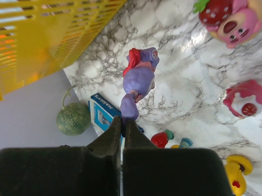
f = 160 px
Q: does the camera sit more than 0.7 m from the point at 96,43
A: No.
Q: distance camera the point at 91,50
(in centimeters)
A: About 43.4 cm.
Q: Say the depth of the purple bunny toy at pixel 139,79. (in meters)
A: About 0.148 m.
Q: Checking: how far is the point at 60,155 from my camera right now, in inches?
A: About 1.3 in.
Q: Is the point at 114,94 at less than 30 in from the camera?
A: Yes.
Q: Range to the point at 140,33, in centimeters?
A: About 29.4 cm.
